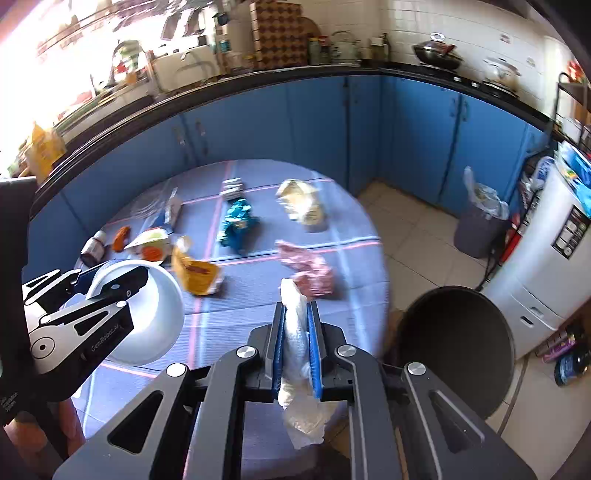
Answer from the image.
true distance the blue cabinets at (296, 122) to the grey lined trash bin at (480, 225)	93.8 cm
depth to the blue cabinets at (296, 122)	73.8 cm
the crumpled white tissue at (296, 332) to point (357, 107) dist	114.0 cm
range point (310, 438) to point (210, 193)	41.0 cm
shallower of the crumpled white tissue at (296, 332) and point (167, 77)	the crumpled white tissue at (296, 332)
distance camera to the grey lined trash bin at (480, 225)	79.8 cm
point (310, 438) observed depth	9.1 cm
